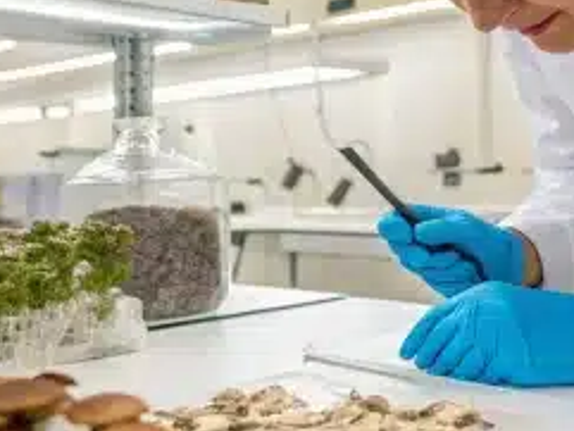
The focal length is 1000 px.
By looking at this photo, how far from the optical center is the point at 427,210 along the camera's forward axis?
5.22 feet

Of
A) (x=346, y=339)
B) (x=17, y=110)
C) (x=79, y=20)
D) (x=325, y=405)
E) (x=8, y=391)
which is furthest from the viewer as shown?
(x=17, y=110)

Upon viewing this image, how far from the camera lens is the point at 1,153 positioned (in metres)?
18.1

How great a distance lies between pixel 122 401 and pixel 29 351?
2.15 ft

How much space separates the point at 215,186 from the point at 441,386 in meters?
0.73

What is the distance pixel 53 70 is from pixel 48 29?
1247cm

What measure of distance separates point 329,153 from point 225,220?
29.4 ft

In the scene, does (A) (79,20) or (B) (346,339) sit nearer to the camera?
(B) (346,339)

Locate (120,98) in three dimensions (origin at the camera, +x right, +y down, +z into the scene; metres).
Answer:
(-0.34, -0.24, 2.01)

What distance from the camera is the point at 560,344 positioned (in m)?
1.16

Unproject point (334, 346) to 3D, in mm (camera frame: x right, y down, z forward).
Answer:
(64, 169, 1351)

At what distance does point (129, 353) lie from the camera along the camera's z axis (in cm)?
137

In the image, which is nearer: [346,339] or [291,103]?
[346,339]

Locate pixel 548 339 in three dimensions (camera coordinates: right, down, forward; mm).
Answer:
(301, 139, 1163)

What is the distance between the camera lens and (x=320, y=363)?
1269 millimetres

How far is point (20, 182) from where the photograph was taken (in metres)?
4.44

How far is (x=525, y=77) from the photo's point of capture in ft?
5.41

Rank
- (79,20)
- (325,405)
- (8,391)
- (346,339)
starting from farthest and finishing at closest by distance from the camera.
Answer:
(79,20)
(346,339)
(325,405)
(8,391)

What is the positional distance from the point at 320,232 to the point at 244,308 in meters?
3.88

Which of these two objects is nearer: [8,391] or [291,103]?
[8,391]

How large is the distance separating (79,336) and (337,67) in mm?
4248

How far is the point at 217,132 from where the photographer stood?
1196 cm

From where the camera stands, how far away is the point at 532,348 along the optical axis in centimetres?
116
